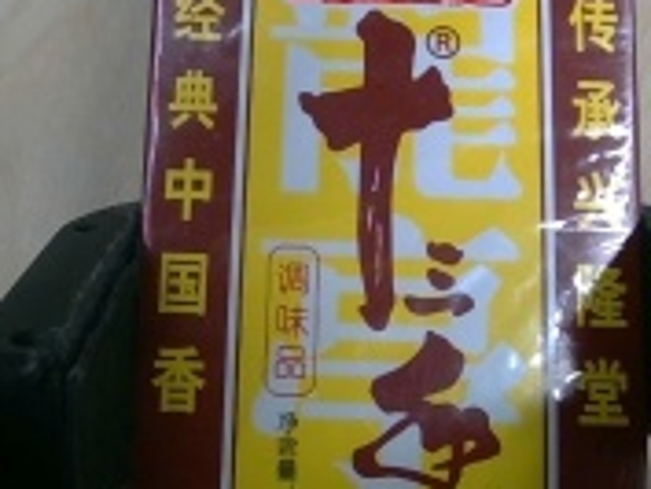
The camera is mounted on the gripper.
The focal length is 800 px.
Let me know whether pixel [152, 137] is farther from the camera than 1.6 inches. yes
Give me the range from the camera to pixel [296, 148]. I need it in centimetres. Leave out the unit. 8.5
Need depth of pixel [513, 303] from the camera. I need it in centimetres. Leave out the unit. 8.4
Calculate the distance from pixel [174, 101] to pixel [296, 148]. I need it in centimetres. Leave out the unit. 1.4
